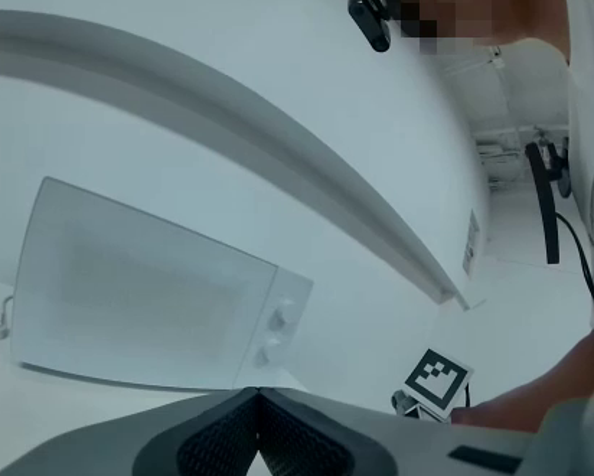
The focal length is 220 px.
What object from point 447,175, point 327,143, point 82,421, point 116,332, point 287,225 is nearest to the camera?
point 82,421

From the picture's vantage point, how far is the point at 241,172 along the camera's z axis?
0.76m

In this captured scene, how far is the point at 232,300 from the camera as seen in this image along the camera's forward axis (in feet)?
1.04

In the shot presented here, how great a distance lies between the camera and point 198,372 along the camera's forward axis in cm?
27.6

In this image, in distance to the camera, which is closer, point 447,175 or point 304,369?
point 304,369

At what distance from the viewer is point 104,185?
1.623 feet

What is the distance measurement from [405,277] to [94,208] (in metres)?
1.61

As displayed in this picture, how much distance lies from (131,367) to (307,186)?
2.830ft

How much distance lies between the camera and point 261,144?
806 millimetres

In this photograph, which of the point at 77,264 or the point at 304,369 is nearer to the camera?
the point at 77,264

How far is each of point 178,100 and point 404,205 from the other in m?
1.06

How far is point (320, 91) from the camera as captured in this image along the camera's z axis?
763 mm

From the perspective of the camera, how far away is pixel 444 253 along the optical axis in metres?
1.45

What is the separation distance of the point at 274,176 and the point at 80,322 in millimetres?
764

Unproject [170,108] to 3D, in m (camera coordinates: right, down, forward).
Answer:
(-0.391, -0.448, 0.615)

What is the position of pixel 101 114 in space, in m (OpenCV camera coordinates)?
(-0.570, -0.421, 0.485)

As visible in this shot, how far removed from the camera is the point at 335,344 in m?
1.05
